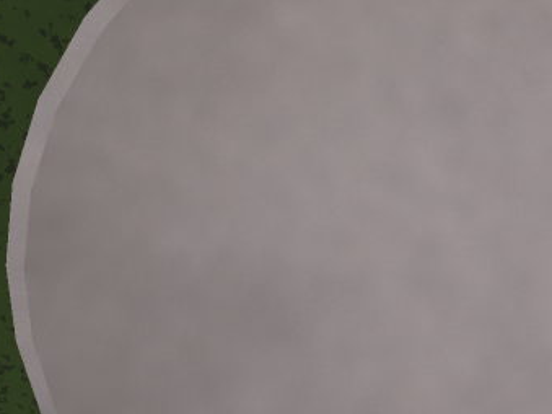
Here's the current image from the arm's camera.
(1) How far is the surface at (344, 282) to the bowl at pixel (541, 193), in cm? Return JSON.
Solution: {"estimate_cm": 5.4}
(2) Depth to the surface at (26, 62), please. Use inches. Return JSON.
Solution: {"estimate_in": 7.1}
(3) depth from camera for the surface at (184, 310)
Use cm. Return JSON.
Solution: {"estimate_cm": 17.6}
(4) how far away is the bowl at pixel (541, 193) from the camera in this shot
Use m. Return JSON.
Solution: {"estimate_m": 0.166}
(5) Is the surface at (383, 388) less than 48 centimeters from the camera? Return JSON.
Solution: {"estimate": true}
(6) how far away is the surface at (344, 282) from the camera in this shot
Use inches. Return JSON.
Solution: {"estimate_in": 7.4}
